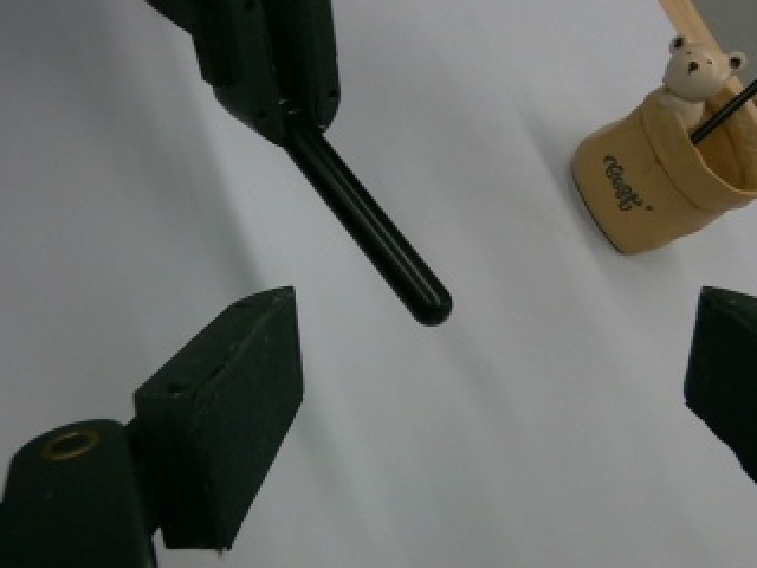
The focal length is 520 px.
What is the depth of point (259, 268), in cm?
21.6
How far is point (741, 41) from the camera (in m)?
1.309
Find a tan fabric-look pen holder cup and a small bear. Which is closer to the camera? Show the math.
Tan fabric-look pen holder cup: pixel (661, 183), depth: about 26.2 cm
Small bear: pixel (701, 67), depth: about 23.3 cm
Compare the depths: 23.3 < 26.2
Answer: small bear
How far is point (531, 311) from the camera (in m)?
0.266
